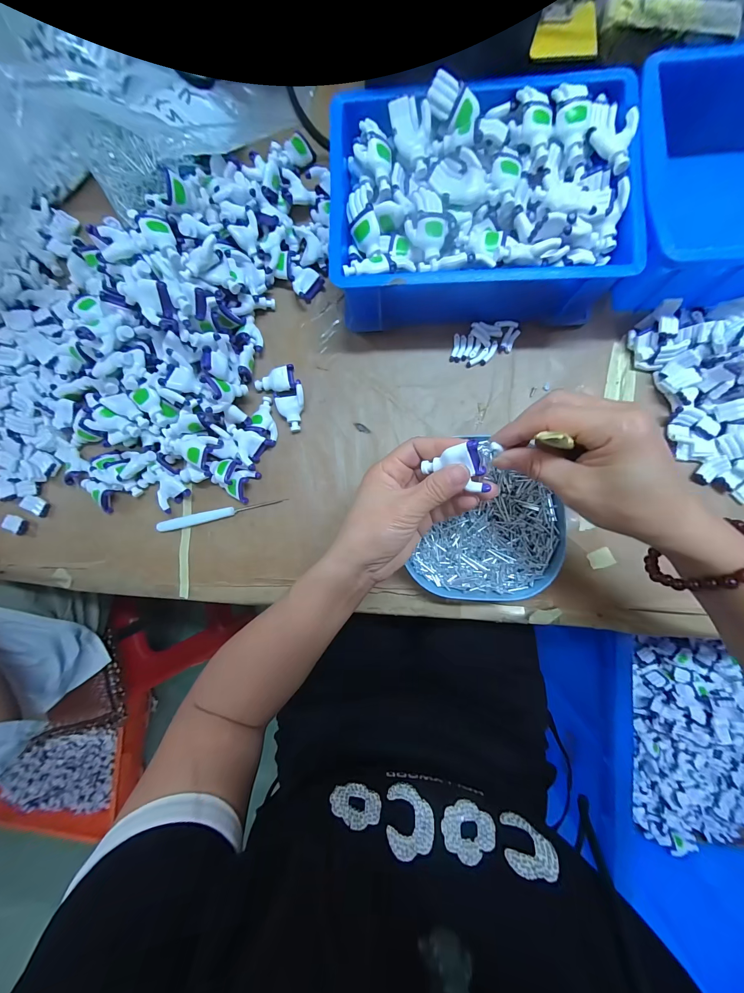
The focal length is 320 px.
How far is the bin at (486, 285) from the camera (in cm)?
28.3
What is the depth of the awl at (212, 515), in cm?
33.7
